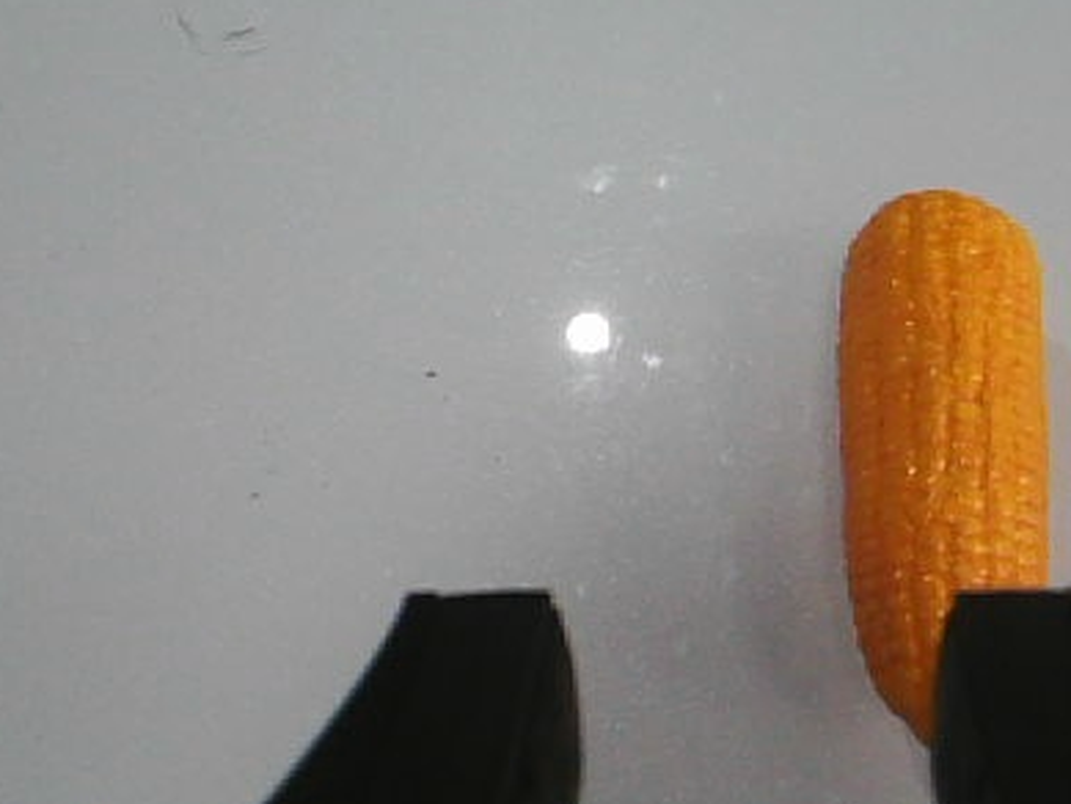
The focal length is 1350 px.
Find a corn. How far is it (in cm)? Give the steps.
Location: (940, 293)
Endpoints: (843, 466), (1047, 466)
Size in pixels = 1047 - 843 = 204 px
Real size ≈ 4.6 cm
Depth = focal length * real size / size in pixels = 1350 * 4.6 / 204 = 30.4 cm
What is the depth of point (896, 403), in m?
0.314
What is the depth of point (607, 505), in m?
0.355
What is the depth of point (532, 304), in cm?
38.9
